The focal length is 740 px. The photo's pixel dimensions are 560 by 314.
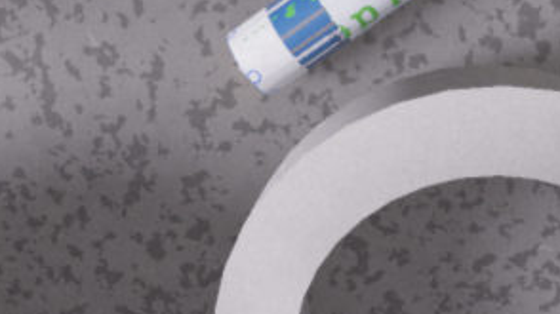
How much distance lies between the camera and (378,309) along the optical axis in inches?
6.55

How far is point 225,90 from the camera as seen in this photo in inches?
6.22

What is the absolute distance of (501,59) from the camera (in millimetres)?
147

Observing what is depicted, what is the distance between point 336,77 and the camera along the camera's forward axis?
15.4 cm

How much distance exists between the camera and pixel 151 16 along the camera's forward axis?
156mm

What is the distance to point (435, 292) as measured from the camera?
163 millimetres

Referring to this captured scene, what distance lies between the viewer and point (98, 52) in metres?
0.16

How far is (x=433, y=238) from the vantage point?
0.524 feet

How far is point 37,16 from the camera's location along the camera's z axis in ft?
0.53
